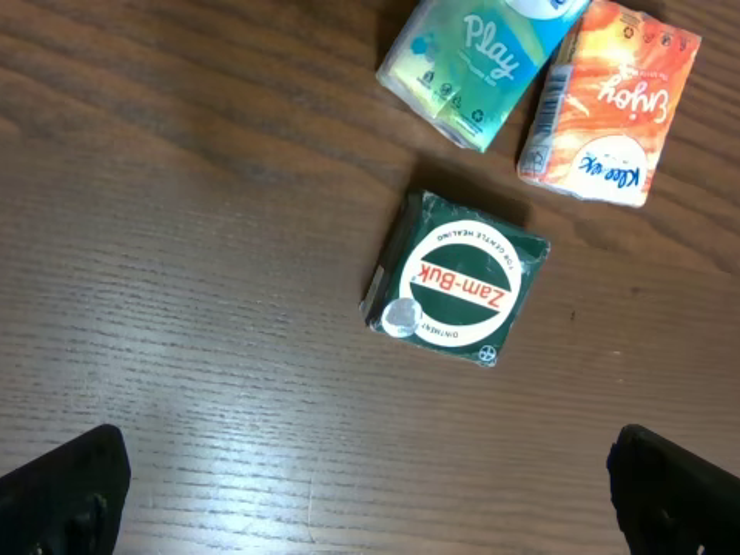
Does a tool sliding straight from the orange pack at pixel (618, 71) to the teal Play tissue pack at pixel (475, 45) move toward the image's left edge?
yes
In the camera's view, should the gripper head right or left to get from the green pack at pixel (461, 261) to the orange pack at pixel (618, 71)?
right
